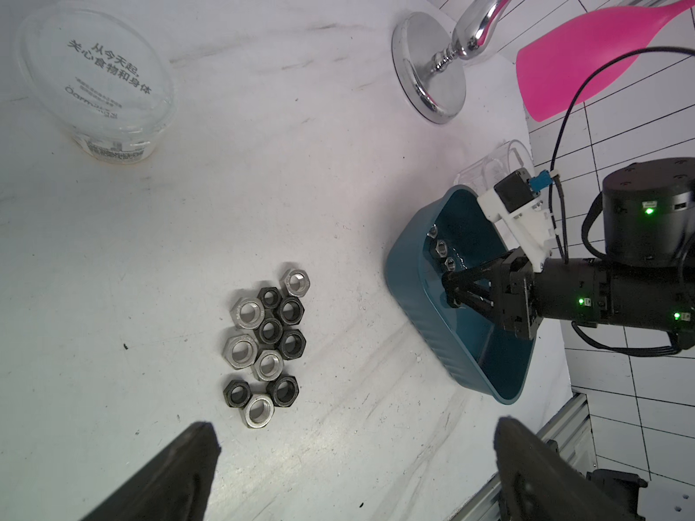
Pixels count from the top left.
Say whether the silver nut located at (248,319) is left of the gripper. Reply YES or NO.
YES.

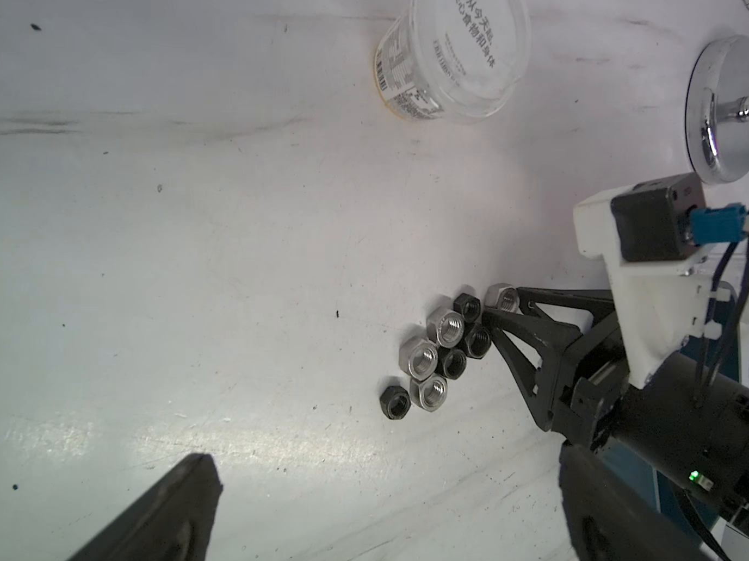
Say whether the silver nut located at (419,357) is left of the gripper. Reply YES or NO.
NO.

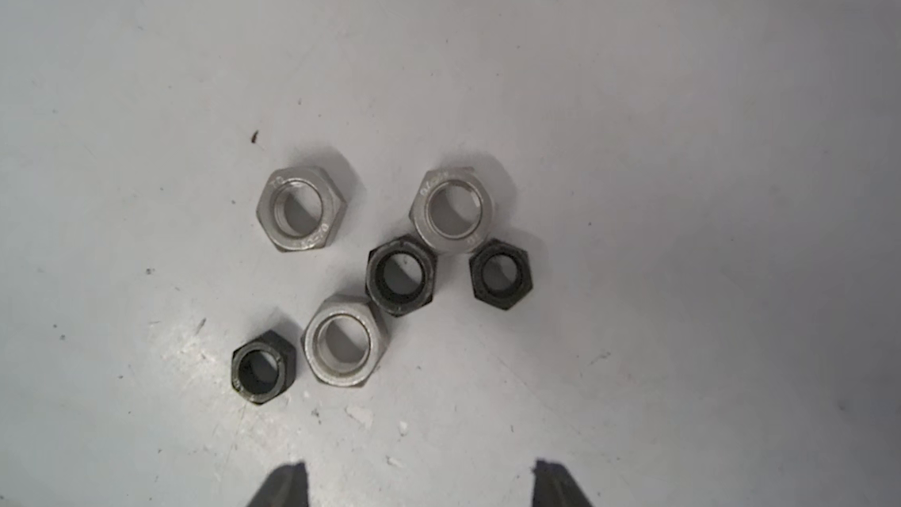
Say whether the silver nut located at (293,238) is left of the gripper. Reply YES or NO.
YES.

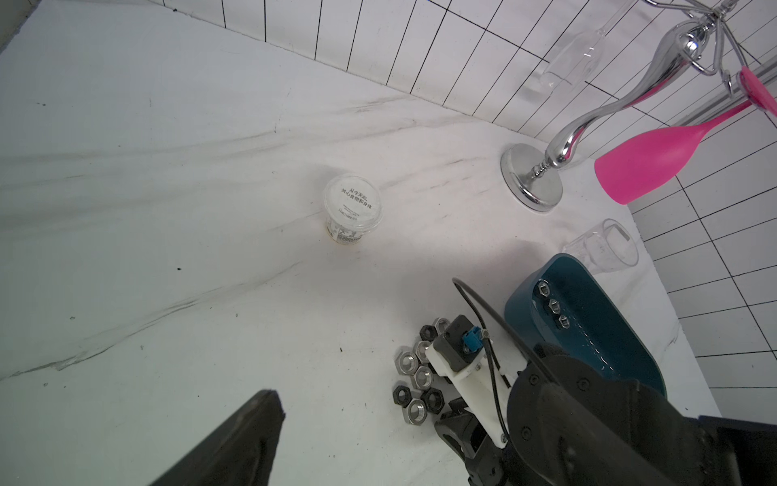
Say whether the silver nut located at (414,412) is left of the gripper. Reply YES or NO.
NO.

